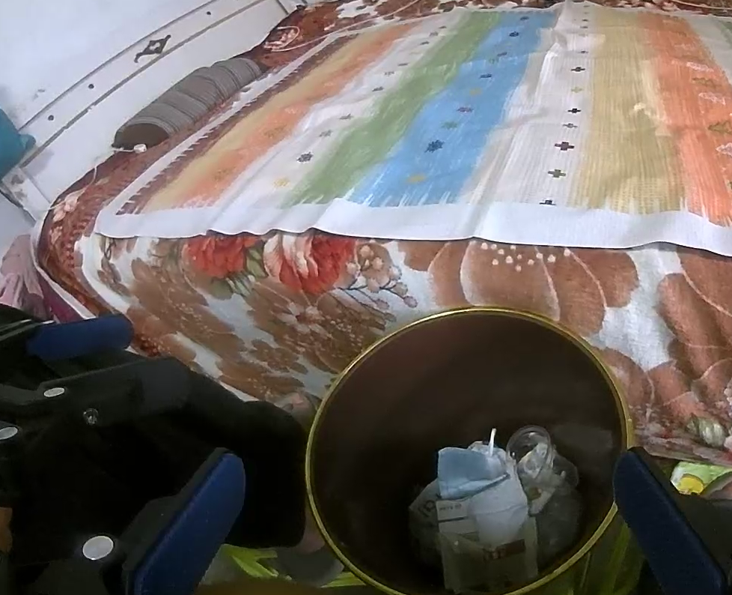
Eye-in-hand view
lens-to-spot at pixel (46, 292) distance = 0.80m
nearest to cam (the spot at pixel (554, 436)|the spot at pixel (583, 231)) = the spot at pixel (583, 231)
the spot at pixel (99, 327) depth (from camera) = 0.21m
farther from camera (the spot at pixel (540, 210) vs the spot at pixel (695, 472)) = the spot at pixel (695, 472)
